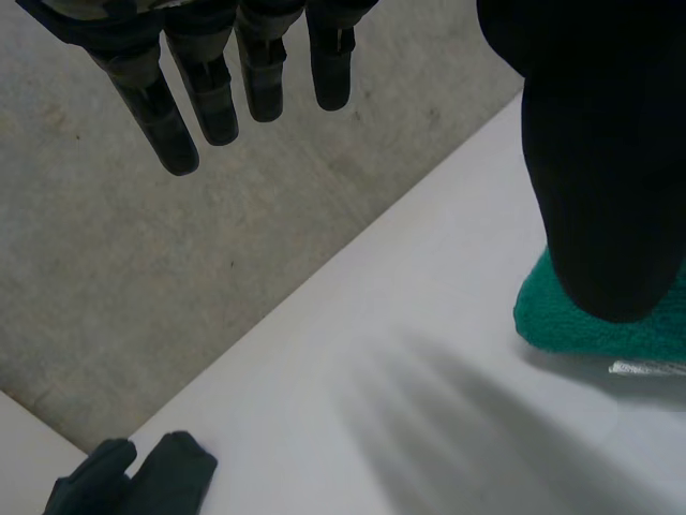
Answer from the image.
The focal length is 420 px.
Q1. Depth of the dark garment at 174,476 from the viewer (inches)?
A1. Around 14.4 inches.

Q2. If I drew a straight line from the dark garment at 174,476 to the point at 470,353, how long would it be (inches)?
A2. Around 10.9 inches.

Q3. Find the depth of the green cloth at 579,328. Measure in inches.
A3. Around 8.0 inches.

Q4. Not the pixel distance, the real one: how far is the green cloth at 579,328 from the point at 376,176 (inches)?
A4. Around 21.2 inches.

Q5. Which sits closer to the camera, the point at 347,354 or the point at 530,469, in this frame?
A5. The point at 530,469.

